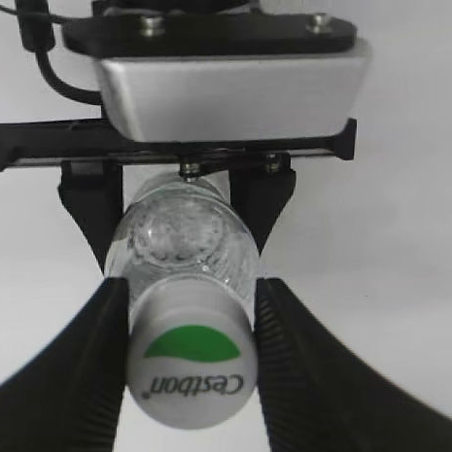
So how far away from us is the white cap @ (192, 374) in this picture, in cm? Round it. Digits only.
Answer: 10
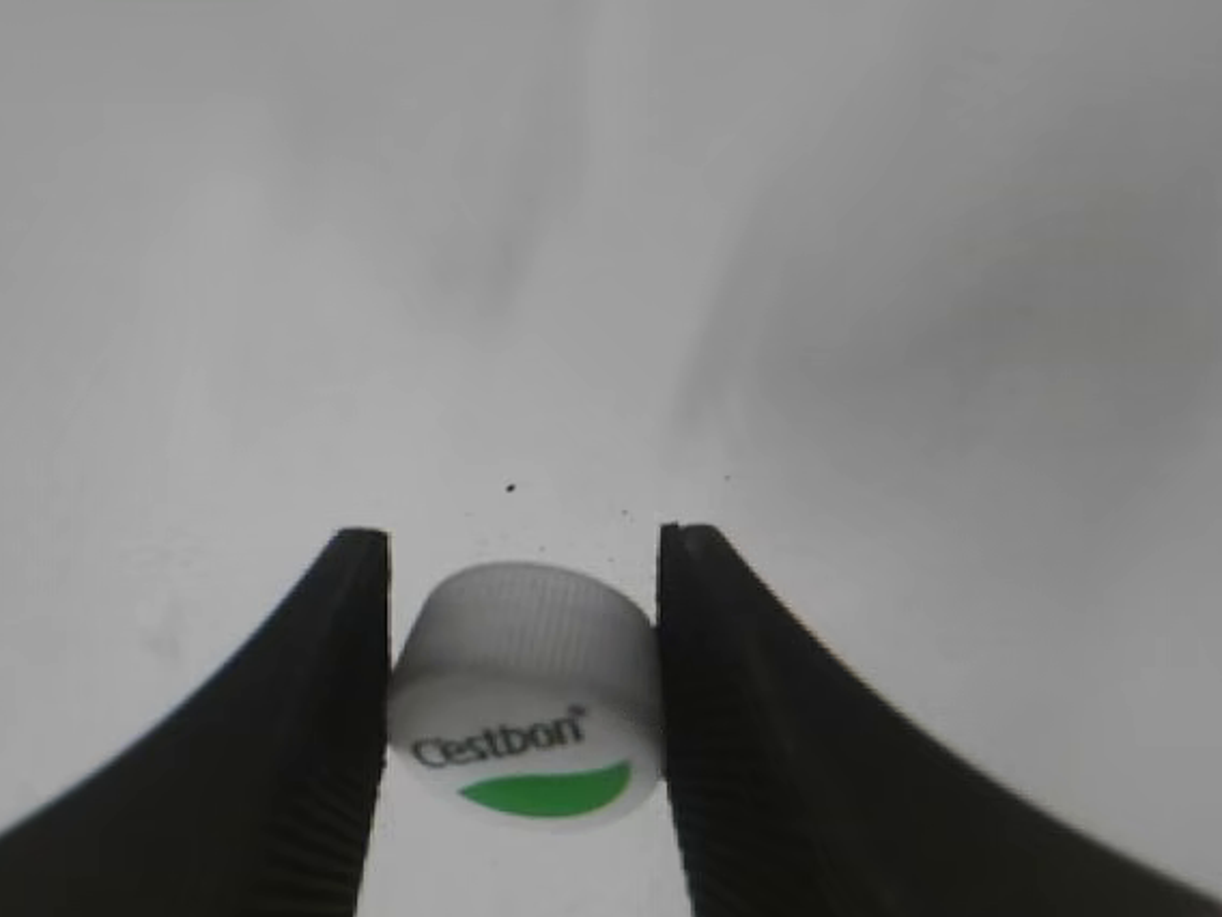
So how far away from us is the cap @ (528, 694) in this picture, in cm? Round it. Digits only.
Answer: 10
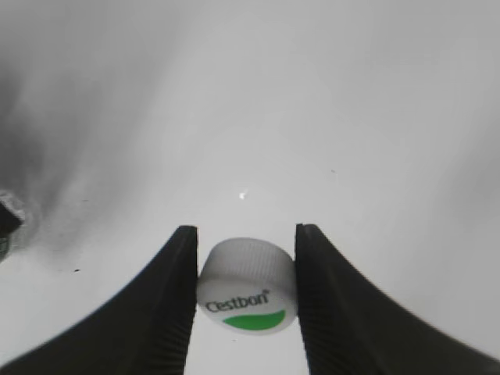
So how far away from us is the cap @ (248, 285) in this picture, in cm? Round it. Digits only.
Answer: 10
